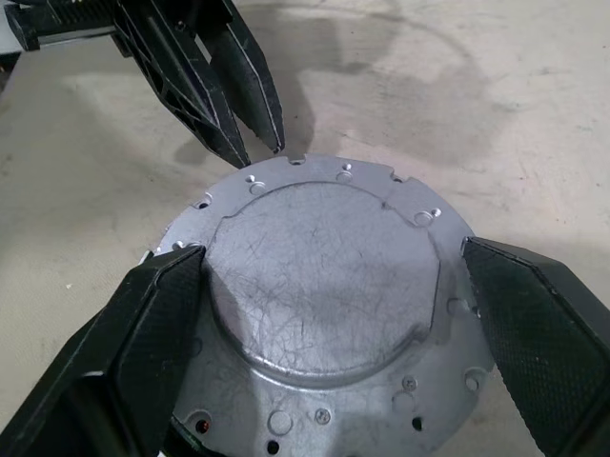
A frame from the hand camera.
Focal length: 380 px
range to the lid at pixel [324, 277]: 9.4 cm
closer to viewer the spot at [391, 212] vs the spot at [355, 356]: the spot at [355, 356]
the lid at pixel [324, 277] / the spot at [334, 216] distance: 1.9 cm
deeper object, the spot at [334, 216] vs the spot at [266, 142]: the spot at [266, 142]
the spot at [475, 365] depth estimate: 8.4 cm
